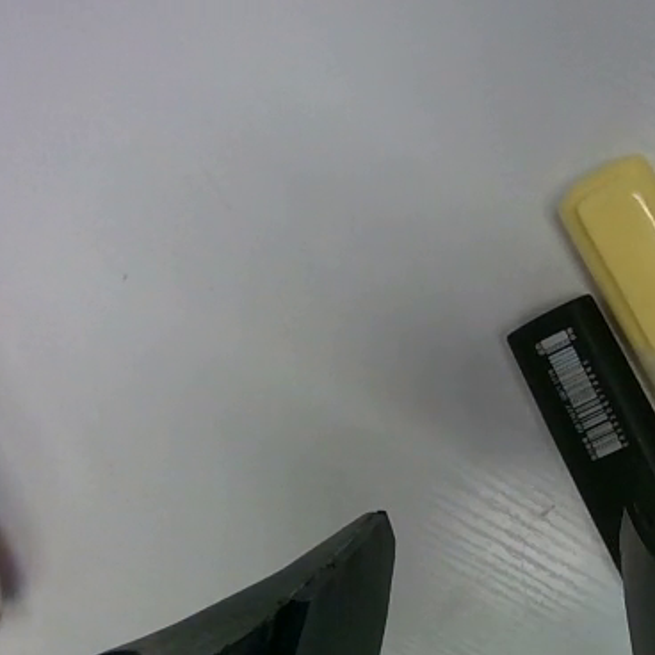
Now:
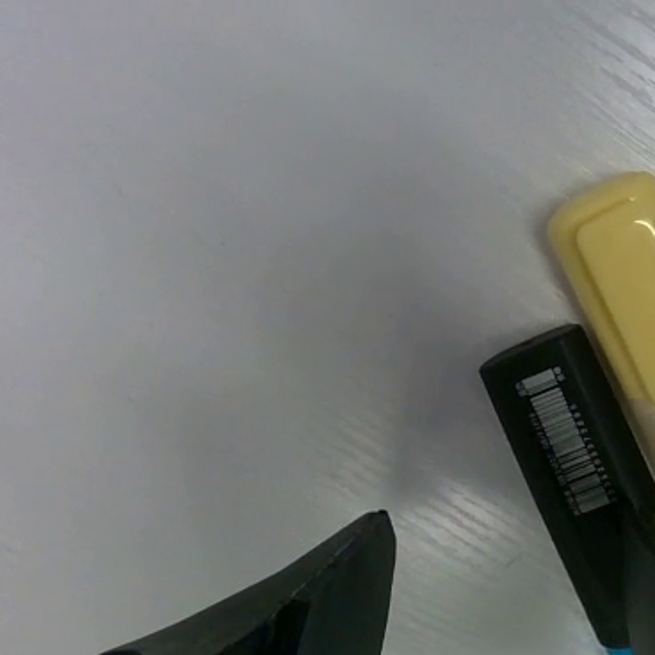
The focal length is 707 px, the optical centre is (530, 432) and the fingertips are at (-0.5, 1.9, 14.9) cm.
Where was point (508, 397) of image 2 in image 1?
[530, 358]
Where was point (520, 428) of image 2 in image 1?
[542, 384]
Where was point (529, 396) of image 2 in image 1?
[547, 354]
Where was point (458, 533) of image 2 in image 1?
[497, 485]
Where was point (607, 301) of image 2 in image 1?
[609, 266]
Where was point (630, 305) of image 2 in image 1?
[627, 265]
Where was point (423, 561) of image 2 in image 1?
[469, 513]
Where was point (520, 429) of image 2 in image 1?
[542, 386]
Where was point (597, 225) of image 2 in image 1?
[594, 199]
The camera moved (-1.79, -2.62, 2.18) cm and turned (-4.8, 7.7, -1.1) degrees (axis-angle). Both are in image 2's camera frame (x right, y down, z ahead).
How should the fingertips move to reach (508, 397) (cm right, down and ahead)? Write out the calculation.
Match in image 1: (530, 358)
Lens distortion: small
With the camera's turn undone = (530, 358) rotated by (4.8, -7.7, 1.1) degrees = (436, 296)
Disparity in y = 296 - 397 = -101 px
Pixels from centre = 296 - 432 = -136 px
Depth = (focal length * move down - pixels from centre * move ahead) / disparity = (707 * (-2.62) - (-136) * 2.18) / (-101) = (-1852.34 - (-296.48)) / (-101) = -1555.86 / (-101) = 15.4 cm
Right of the camera = (x - centre x) * depth / focal length = (508 - 530) * 15.4 / 707 = -0.5 cm
Down from the camera = (y - centre y) * depth / focal length = (397 - 432) * 15.4 / 707 = -0.8 cm
Offset = (right, down, depth) - fingertips = (-0.5, -0.8, 15.4) - (-0.5, 1.9, 14.9) = (0.0, -2.7, 0.5) cm
Would the fingertips close on that exact spot? no
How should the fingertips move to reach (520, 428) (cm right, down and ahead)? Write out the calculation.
Match in image 1: (542, 384)
Lens distortion: small
With the camera's turn undone = (542, 384) rotated by (4.8, -7.7, 1.1) degrees = (448, 323)
Disparity in y = 323 - 428 = -105 px
Pixels from centre = 323 - 432 = -109 px
Depth = (focal length * move down - pixels from centre * move ahead) / disparity = (707 * (-2.62) - (-109) * 2.18) / (-105) = (-1852.34 - (-237.62)) / (-105) = -1614.72 / (-105) = 15.4 cm
Right of the camera = (x - centre x) * depth / focal length = (520 - 530) * 15.4 / 707 = -0.2 cm
Down from the camera = (y - centre y) * depth / focal length = (428 - 432) * 15.4 / 707 = -0.1 cm
Offset = (right, down, depth) - fingertips = (-0.2, -0.1, 15.4) - (-0.5, 1.9, 14.9) = (0.3, -2.0, 0.5) cm
Would the fingertips close on that exact spot? no
